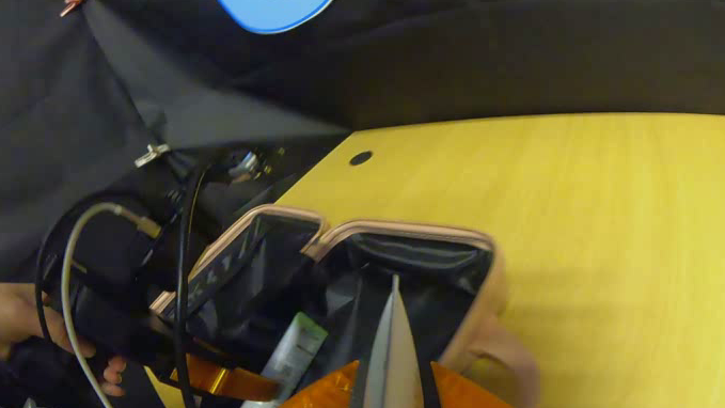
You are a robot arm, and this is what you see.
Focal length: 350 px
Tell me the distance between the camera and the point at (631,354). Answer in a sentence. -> Measured from the camera, the point at (631,354) is 7.2 inches away.
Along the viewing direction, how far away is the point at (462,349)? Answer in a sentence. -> The distance between the lens and the point at (462,349) is 7.9 inches.
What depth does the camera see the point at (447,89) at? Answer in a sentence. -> From the viewpoint of this photo, the point at (447,89) is 22.7 inches away.
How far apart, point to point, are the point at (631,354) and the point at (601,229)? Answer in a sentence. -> The 3D distance between the point at (631,354) and the point at (601,229) comes to 6.5 inches.
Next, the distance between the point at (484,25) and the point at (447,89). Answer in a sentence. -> The straight-line distance between the point at (484,25) and the point at (447,89) is 6.7 inches.
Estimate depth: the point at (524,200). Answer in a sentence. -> The point at (524,200) lies at roughly 15.7 inches from the camera.
